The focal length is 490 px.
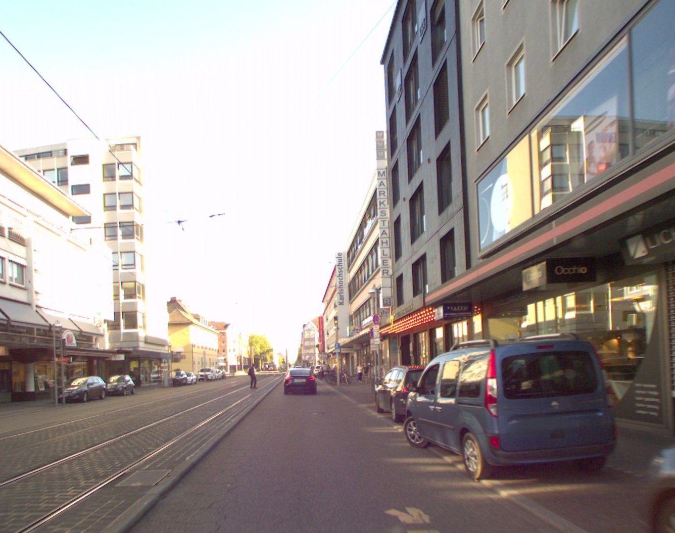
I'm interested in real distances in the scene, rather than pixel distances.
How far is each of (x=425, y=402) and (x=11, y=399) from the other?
31405 millimetres

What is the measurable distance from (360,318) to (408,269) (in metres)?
21.8

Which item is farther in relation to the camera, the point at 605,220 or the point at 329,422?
the point at 329,422

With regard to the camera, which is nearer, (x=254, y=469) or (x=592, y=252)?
(x=254, y=469)

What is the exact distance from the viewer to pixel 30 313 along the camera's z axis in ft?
93.2

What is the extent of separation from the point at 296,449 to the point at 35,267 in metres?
29.7

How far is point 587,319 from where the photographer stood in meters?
18.2

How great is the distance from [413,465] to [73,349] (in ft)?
100

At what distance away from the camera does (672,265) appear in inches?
383

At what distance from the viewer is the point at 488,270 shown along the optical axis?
1250 cm

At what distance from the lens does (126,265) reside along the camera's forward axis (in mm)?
51955

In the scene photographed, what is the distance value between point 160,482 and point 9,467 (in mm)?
3192

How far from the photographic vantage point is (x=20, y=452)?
829 centimetres

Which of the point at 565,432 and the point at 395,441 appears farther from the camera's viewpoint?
the point at 395,441

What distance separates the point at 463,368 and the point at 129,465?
5.27 m

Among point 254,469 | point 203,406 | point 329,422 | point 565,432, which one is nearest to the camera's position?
point 565,432

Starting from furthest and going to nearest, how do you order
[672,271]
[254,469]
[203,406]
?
[203,406]
[672,271]
[254,469]

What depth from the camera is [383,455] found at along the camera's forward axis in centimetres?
793

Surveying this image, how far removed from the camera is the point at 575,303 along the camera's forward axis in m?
15.8

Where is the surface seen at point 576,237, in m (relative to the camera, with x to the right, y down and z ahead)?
(4.00, -0.40, 9.02)

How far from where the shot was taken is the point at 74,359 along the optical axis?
3318 centimetres

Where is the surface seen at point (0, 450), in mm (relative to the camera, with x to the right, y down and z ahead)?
(-6647, 3509, 8566)

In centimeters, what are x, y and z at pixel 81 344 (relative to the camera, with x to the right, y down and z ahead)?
(-2021, 595, 3632)
